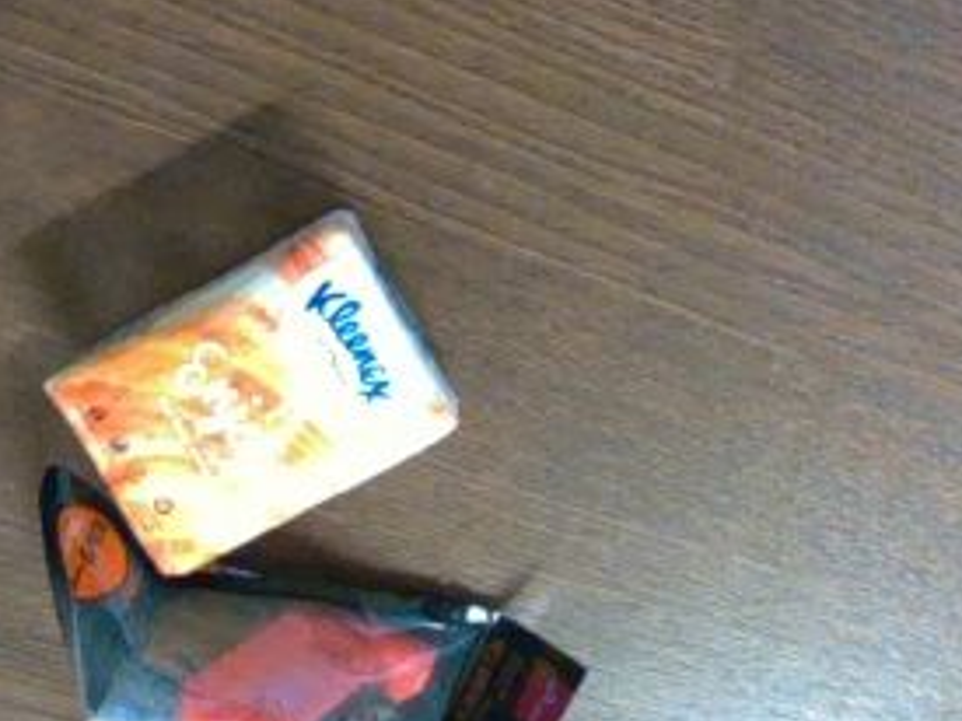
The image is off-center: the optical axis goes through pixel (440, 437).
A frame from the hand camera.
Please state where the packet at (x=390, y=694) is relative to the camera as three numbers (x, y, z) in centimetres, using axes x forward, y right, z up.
27.0, -1.1, -6.1

